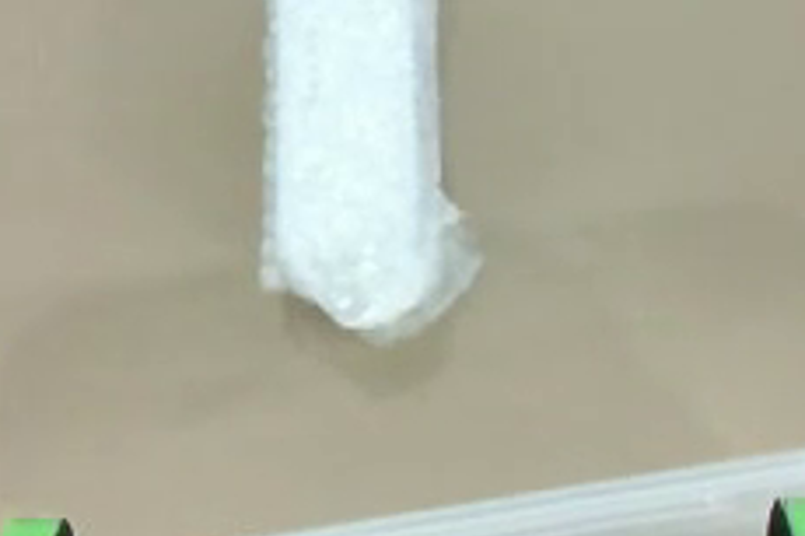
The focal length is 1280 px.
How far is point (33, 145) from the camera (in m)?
0.50
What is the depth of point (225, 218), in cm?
49.5
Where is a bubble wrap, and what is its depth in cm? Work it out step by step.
Position in the image: (369, 239)
Edge pixels: (267, 96), (435, 96)
Apparent size = 435 - 267 = 168 px
True size ≈ 5.7 cm
Depth = focal length · true size / apparent size = 1280 · 5.7 / 168 = 43.4 cm
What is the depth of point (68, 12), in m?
0.52
